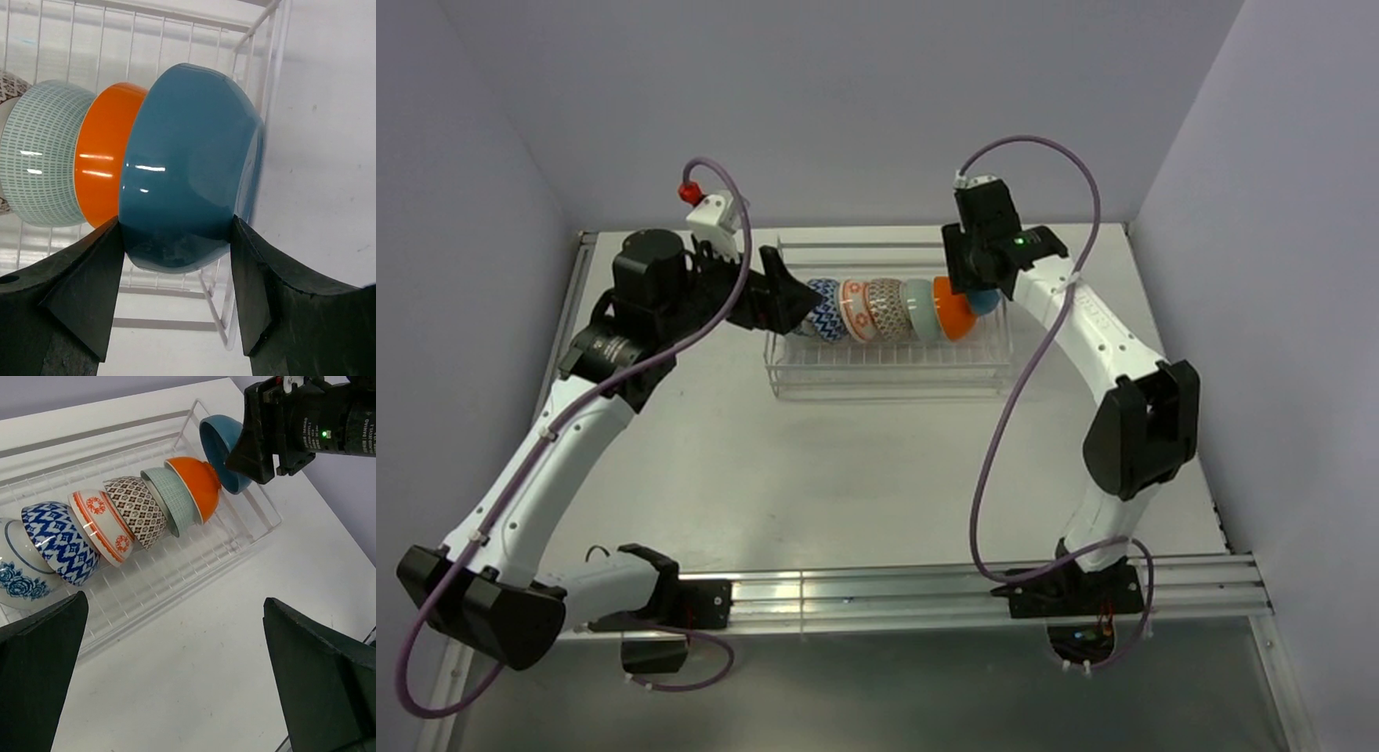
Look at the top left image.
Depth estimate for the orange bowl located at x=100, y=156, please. About 191 mm.
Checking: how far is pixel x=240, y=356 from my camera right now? About 375 mm.
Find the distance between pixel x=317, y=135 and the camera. About 353 mm.
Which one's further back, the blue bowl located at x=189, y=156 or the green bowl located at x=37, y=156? The green bowl.
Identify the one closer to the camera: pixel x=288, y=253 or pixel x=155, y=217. Pixel x=155, y=217.
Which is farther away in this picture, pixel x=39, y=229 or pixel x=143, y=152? Pixel x=39, y=229.
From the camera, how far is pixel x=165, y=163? About 123 mm.
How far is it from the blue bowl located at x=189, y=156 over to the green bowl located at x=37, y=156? About 111 mm.
